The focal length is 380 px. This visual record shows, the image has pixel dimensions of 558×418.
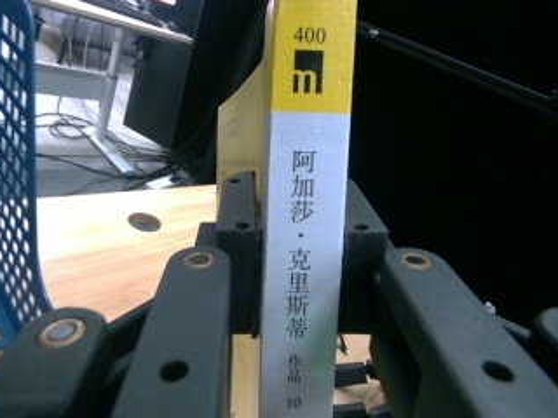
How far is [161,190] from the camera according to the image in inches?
25.78

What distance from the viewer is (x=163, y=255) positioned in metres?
0.51

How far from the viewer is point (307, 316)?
0.266ft

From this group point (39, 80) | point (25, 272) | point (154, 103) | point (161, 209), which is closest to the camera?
point (25, 272)

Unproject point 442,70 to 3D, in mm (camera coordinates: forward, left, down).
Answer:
(1204, -509, -435)

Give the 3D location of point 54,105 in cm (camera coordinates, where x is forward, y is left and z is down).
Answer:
(207.2, 127.7, -59.2)

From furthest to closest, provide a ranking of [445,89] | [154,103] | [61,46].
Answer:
[61,46] > [154,103] > [445,89]

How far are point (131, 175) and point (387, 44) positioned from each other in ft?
4.28

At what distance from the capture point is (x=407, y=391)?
69mm

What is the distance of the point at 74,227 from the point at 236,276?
47.3cm

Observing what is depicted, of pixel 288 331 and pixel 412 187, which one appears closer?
pixel 288 331

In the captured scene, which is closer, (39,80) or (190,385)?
(190,385)

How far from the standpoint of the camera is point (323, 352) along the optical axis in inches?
3.23

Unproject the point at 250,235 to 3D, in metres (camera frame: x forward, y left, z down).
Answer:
(0.082, 0.006, 0.006)

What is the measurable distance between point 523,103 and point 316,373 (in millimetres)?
1256

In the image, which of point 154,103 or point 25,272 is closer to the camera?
point 25,272

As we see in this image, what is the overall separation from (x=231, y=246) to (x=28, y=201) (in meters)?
0.26

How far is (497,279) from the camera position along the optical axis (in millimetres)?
1198

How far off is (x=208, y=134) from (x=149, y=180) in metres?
0.39

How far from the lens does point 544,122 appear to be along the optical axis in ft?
3.52

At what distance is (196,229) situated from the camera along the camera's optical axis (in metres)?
0.59

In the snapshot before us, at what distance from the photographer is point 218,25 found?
1.61 m

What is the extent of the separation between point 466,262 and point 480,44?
67.3 cm
